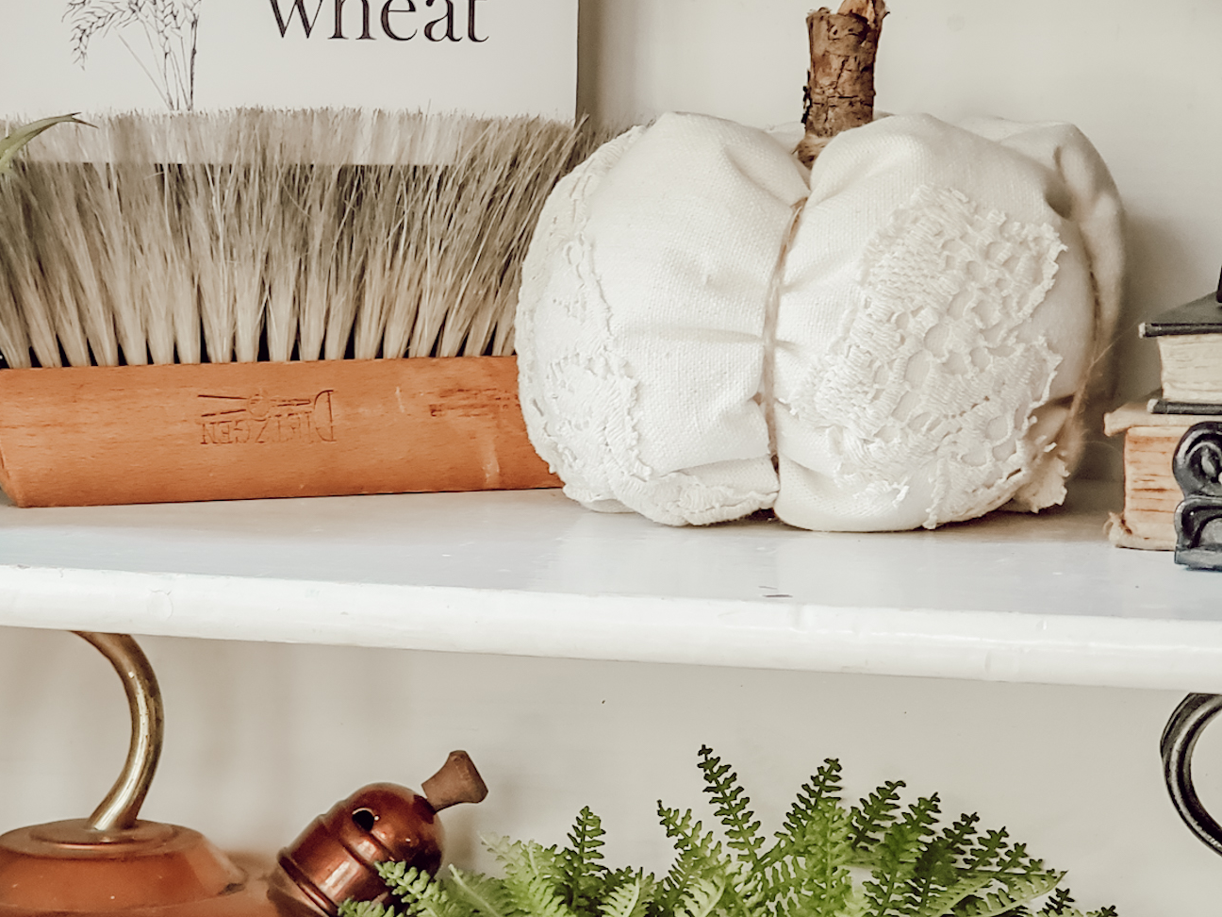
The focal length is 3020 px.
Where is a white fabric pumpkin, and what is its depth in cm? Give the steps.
Position in the image: (823, 324)
Opposite edges: (516, 346), (1118, 294)
Size in the image = sqrt((1118 - 516)^2 + (346 - 294)^2) = 604 px
True size ≈ 17.8 cm
Depth = focal length * true size / size in the image = 3020 * 17.8 / 604 = 89.0 cm
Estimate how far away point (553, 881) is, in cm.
100.7
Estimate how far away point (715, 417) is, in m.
0.89
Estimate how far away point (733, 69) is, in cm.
106.4
